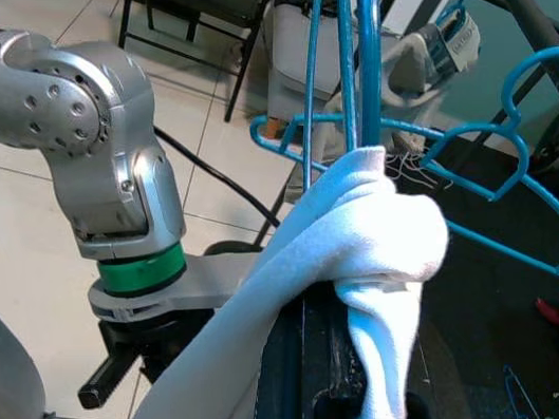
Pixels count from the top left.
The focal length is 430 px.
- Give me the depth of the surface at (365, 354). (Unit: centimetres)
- 6.4 centimetres
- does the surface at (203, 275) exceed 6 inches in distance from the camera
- yep
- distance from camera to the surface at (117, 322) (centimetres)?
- 28.4 centimetres
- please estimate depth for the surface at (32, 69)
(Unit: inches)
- 9.2 inches
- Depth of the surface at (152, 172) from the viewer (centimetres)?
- 26.3 centimetres
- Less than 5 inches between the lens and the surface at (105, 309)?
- nope
